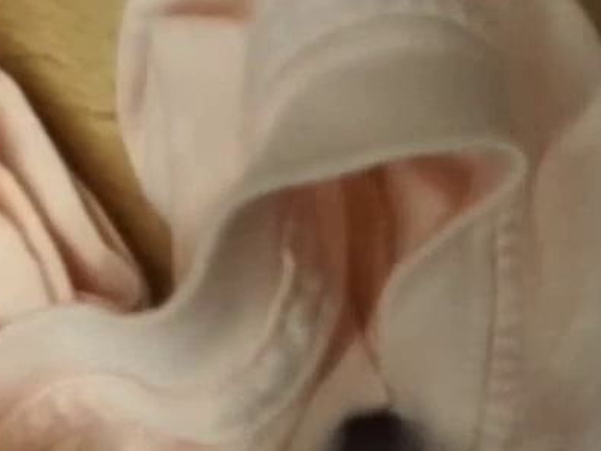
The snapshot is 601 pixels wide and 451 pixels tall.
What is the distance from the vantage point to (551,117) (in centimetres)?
14.7

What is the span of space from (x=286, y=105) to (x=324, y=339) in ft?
0.113

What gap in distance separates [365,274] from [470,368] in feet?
0.068

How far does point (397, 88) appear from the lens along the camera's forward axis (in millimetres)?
134

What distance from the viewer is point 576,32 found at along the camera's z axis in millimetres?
146

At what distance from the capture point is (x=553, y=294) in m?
0.147

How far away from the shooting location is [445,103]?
0.438ft

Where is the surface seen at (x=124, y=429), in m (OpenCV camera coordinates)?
(-0.025, 0.029, 0.164)

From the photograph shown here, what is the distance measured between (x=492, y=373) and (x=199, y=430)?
0.138 ft

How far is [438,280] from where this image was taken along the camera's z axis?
0.148 m

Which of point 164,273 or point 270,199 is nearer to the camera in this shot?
point 270,199

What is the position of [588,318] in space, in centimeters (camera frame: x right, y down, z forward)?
(3.9, 1.2, 14.5)

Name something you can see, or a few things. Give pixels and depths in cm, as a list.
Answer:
- peach cloth (600, 404): 14.6 cm

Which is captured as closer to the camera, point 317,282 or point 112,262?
point 317,282

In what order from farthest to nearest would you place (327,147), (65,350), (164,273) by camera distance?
1. (164,273)
2. (65,350)
3. (327,147)

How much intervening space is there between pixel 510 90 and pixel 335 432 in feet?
0.174

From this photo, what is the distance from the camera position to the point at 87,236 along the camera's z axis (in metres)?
0.181

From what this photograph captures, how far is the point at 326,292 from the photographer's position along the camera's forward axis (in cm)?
15.4
